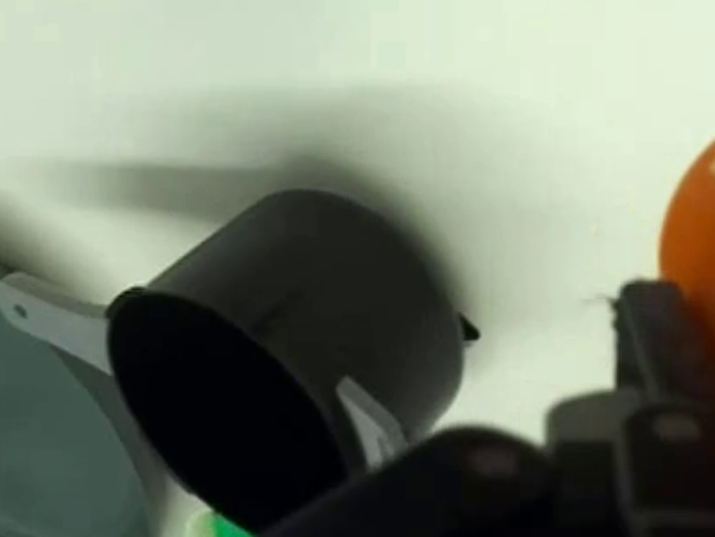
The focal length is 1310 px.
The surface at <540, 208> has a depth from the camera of 45.5 cm.
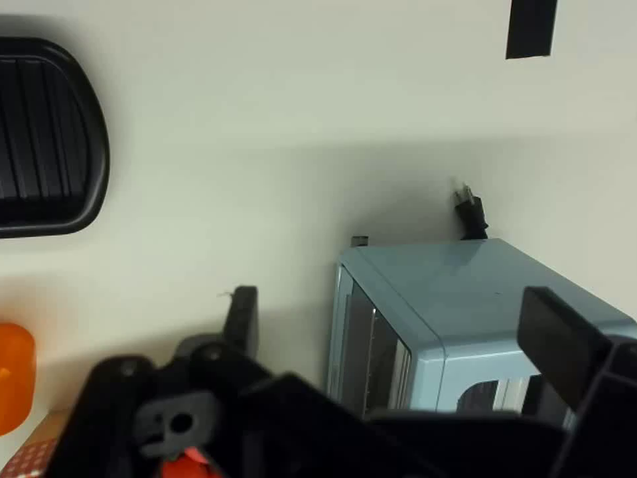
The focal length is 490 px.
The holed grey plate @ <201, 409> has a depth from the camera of 11.3 cm.
